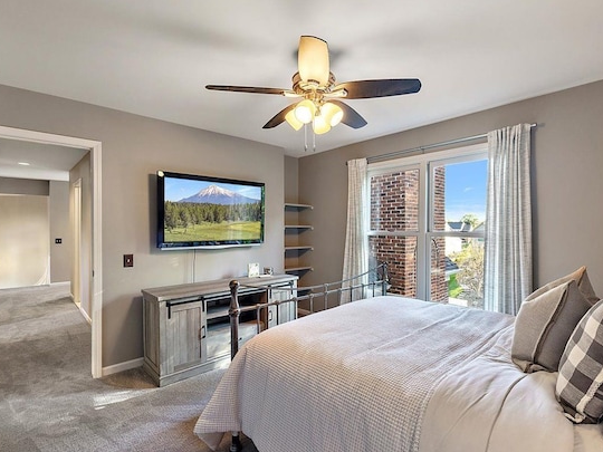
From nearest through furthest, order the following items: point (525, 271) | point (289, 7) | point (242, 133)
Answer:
1. point (289, 7)
2. point (525, 271)
3. point (242, 133)

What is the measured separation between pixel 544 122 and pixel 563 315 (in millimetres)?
2097

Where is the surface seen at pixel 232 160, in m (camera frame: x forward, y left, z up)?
(4.02, 0.85, 0.82)

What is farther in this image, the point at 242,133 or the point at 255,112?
the point at 242,133

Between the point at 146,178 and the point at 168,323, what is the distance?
4.92ft

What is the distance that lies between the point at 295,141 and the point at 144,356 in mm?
2997

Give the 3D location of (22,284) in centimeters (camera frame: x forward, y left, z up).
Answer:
(794, 656, -137)

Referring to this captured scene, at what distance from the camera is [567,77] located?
231 centimetres

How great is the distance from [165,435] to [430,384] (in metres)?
1.89

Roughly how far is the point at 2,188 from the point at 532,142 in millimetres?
9972

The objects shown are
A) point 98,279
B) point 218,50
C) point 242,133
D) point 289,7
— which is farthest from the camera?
point 242,133

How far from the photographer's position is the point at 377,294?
13.2 feet

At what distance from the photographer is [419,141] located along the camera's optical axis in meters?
3.53

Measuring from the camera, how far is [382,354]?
1.50 metres

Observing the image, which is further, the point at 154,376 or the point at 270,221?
the point at 270,221

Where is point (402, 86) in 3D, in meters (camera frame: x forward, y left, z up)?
(1.80, -0.59, 0.81)

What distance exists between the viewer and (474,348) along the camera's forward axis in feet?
5.18

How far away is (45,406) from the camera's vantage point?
260cm

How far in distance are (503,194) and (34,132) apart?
4.12 meters

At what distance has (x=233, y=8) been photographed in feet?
5.62

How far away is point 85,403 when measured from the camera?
264cm

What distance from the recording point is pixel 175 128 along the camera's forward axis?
355 centimetres

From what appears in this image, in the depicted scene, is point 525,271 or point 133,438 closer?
point 133,438
